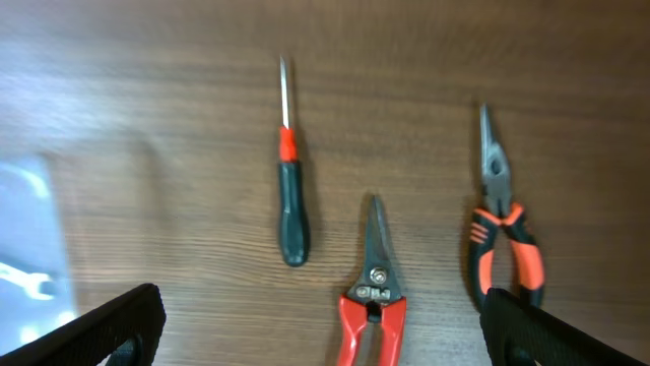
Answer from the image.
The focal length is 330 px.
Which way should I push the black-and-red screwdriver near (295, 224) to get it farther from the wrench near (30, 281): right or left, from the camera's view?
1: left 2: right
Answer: 2: right
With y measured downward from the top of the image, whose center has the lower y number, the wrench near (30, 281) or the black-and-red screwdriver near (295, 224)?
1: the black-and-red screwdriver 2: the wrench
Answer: 1: the black-and-red screwdriver
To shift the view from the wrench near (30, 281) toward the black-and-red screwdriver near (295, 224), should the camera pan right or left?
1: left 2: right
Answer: 2: right
